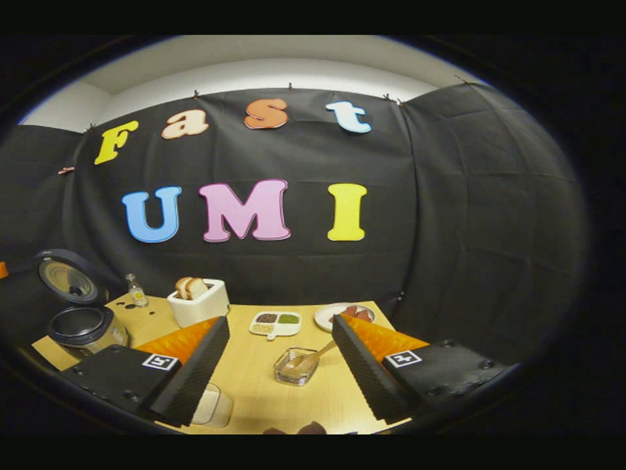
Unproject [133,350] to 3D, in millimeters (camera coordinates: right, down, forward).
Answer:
(-86, 65, 46)

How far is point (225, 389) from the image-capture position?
26.4cm

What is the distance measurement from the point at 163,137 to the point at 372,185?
38.42 inches

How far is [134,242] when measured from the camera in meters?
0.66

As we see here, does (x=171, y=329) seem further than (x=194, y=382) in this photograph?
Yes

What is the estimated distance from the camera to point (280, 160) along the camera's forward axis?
70.7 cm

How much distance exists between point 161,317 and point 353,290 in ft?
2.76

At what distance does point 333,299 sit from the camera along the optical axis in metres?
0.85

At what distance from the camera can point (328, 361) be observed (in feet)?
1.33

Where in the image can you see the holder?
(296, 367)

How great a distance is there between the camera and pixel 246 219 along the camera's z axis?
0.73 metres

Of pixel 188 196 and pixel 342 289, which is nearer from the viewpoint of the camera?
pixel 188 196

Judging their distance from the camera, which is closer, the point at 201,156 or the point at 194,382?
the point at 194,382

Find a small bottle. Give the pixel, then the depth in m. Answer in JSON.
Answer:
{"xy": [137, 292], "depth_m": 0.536}

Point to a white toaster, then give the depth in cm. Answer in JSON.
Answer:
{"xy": [199, 301], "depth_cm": 47.1}

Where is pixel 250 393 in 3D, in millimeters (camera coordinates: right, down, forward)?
(-113, 386, 265)

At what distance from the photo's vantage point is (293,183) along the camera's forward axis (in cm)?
73.2

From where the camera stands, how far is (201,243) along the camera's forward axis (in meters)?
0.72

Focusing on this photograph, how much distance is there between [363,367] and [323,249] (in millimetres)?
722

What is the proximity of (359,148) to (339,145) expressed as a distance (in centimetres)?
9.0
